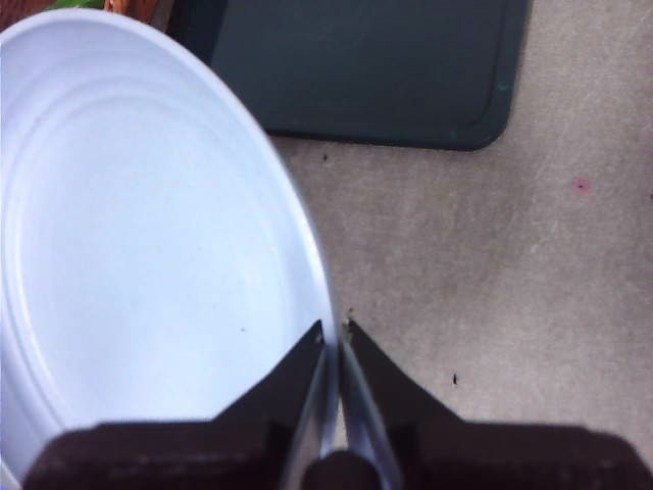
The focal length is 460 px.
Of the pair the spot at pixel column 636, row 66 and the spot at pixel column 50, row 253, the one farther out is the spot at pixel column 636, row 66.
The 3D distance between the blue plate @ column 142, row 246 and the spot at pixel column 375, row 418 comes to 5.0 inches.
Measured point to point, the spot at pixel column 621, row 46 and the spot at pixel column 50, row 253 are 12.9 inches apart.
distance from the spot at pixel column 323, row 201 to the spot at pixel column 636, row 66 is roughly 8.1 inches
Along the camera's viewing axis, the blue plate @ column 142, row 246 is 6.9 inches out.
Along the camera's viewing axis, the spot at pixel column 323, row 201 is 12.4 inches out.
